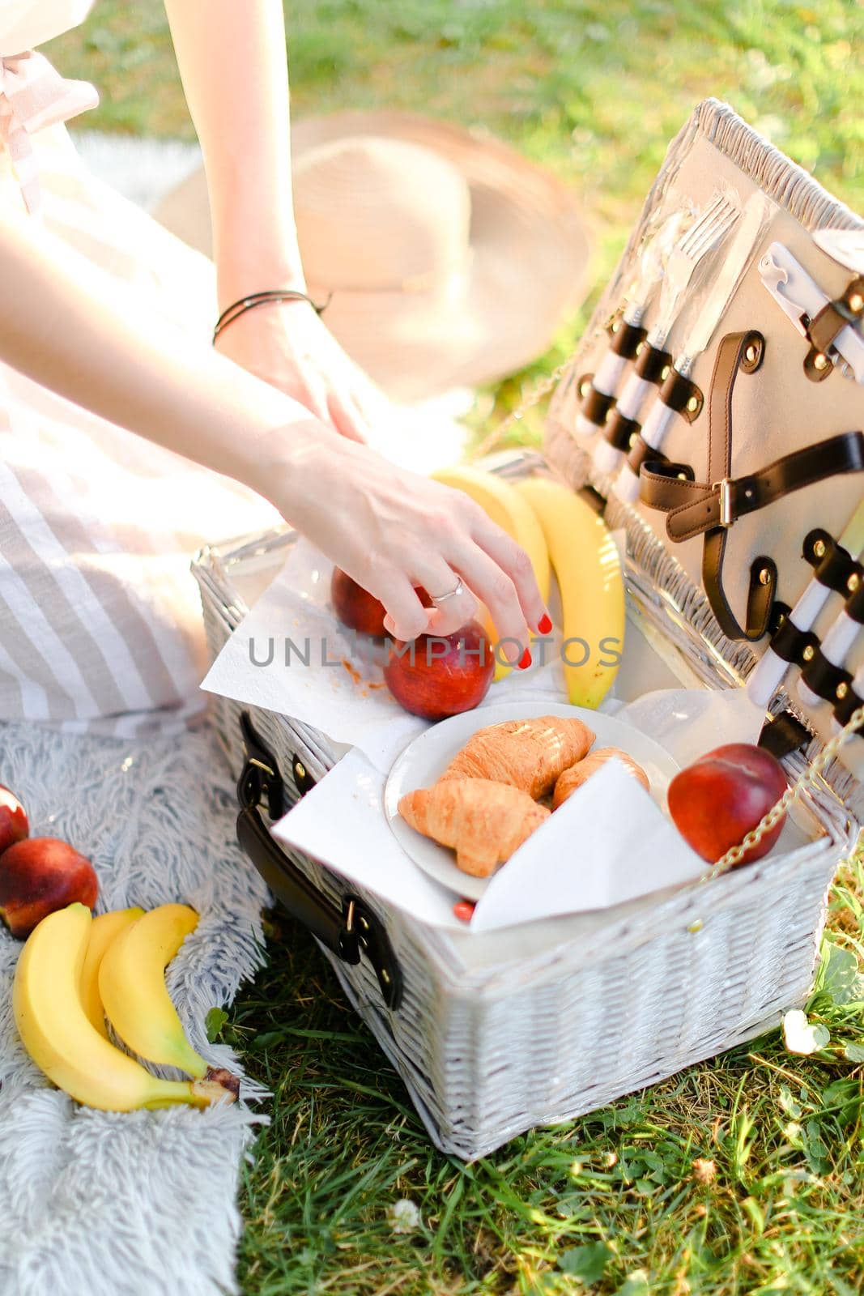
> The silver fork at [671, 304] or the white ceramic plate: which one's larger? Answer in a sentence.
The silver fork is the bigger object.
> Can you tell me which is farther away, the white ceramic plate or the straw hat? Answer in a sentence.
That's the straw hat.
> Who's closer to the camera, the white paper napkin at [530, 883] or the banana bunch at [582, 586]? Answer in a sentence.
The white paper napkin is closer to the camera.
